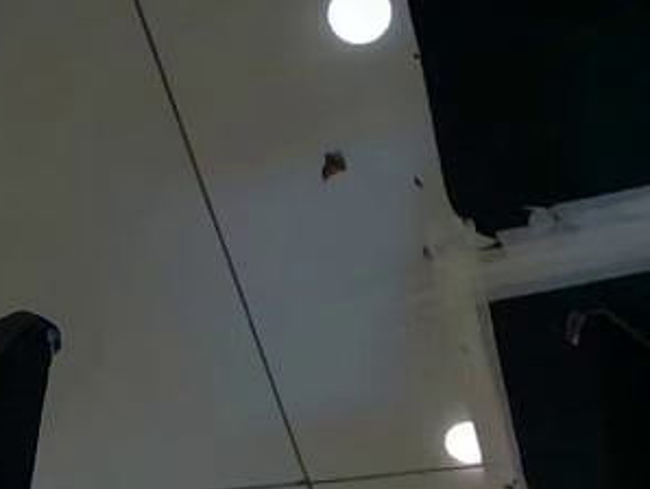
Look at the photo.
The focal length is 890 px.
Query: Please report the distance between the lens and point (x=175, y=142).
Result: Looks like 65.2 cm.
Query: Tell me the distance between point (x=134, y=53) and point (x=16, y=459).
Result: approx 56.7 cm
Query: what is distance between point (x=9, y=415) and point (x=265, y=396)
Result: My estimate is 66.6 cm.
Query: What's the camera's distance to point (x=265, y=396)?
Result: It's 74.7 cm away.
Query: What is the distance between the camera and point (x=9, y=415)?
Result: Estimated at 9.0 cm.
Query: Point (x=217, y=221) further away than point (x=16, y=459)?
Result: yes
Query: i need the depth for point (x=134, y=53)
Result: I'd say 62.5 cm.
